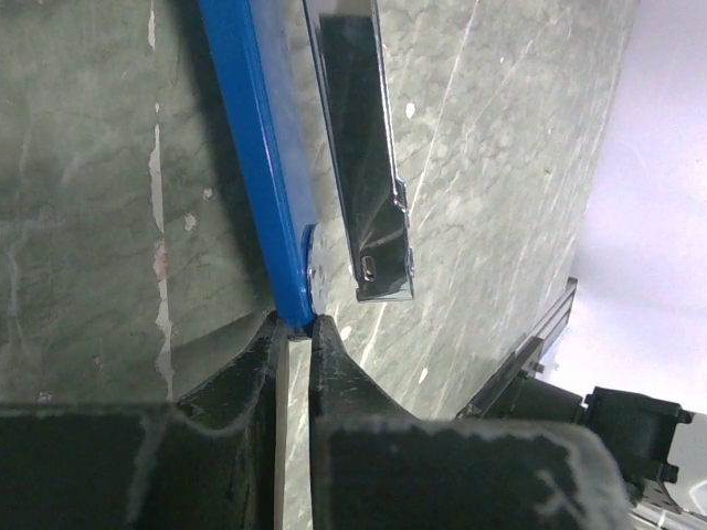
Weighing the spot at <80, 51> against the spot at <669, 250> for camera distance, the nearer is the spot at <80, 51>.
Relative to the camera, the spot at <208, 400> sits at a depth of 79 millimetres.
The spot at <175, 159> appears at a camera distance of 111 millimetres.
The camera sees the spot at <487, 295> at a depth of 356 millimetres.
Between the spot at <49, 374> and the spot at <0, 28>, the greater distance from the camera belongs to the spot at <49, 374>.
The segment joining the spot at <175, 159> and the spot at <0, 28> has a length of 42 millimetres.
